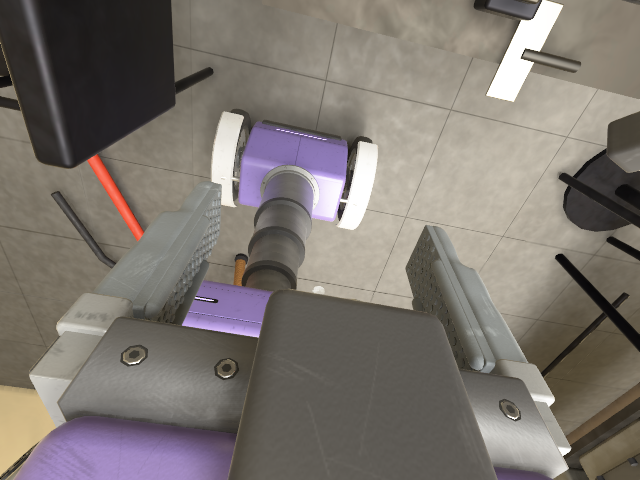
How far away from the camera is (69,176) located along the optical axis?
1487 millimetres

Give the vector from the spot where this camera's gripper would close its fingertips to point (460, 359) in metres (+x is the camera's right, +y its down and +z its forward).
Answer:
(0.045, 0.044, -0.053)

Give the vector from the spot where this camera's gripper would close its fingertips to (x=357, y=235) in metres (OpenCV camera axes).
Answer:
(0.186, -0.017, 1.470)

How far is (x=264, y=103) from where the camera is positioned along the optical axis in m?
1.283

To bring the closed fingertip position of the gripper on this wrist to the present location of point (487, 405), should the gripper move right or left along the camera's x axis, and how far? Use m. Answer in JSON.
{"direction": "right", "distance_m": 0.036}

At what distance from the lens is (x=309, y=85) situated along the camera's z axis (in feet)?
4.072

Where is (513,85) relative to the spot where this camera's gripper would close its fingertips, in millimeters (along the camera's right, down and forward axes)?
(300, -234, 349)

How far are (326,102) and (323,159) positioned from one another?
0.320 meters

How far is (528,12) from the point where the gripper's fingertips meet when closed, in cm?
47.4

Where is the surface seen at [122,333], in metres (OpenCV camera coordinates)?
(-0.040, 0.019, 0.067)

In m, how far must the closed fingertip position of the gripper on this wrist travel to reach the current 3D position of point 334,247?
1.518

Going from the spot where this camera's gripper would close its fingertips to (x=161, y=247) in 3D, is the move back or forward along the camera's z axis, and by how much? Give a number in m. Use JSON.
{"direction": "back", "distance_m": 0.055}

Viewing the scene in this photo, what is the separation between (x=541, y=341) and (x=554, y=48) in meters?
2.087

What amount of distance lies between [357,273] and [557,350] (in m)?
1.453

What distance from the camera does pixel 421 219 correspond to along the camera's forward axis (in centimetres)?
156.5

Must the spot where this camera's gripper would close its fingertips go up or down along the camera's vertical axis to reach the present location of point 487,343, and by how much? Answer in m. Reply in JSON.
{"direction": "down", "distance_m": 0.037}

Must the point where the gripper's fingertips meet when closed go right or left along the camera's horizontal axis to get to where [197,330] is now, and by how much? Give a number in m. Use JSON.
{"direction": "left", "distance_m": 0.027}

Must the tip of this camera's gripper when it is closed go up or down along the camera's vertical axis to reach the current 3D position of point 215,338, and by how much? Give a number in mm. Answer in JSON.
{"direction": "down", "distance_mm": 26}

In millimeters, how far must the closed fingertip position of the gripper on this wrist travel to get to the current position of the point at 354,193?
965

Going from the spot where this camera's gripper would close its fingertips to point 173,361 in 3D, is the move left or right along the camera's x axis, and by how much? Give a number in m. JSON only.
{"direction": "left", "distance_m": 0.029}
